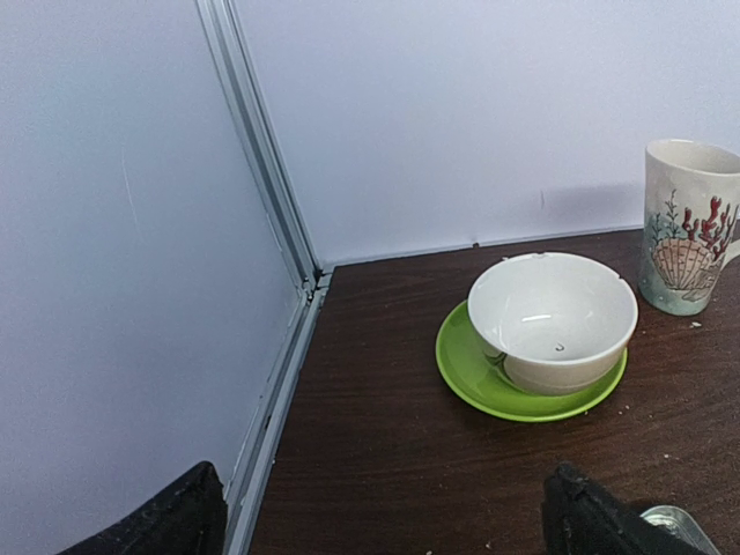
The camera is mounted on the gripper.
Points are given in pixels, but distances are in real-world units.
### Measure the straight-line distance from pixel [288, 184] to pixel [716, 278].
Around 0.471 m.

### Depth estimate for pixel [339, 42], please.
Around 0.364 m.

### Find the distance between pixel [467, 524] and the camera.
Around 0.198 m.

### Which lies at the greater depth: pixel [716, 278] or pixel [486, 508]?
Pixel [716, 278].

